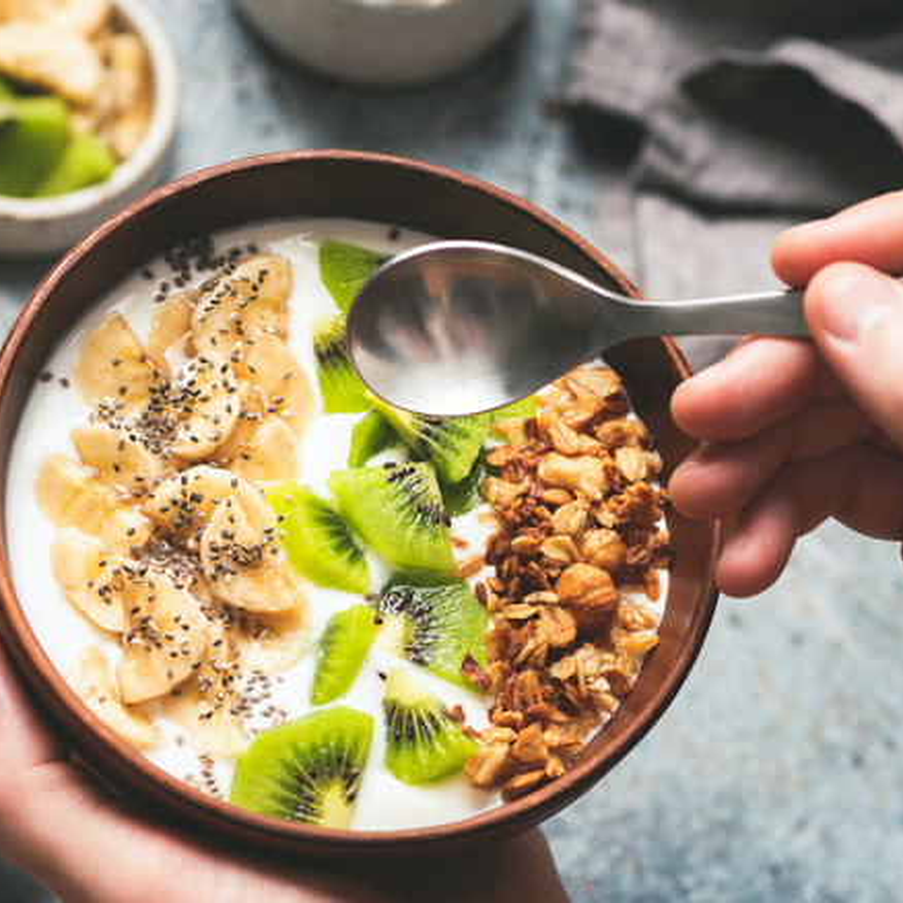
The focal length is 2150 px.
Query: Find the distance between the kiwi slice at (x=306, y=767) and the smoothie bowl at (x=326, y=528).
A) 1.1 inches
B) 1.8 inches
Result: B
Query: The ceramic bowl at (x=306, y=201) — depth?
A) 17.5 inches
B) 29.6 inches
Result: A
Query: Straight-line distance, the banana slice at (x=44, y=56) to the ceramic bowl at (x=306, y=201)?
A) 5.1 inches
B) 24.0 inches
C) 11.1 inches
Result: A
Query: The kiwi slice at (x=306, y=767) or the banana slice at (x=44, y=56), which one's closer?
A) the banana slice
B) the kiwi slice
Result: B
Query: How far into the scene is the smoothie bowl at (x=326, y=528), counting from the camera?
A) 50.6 inches
B) 88.6 inches
C) 28.9 inches
D) 16.5 inches
Result: D
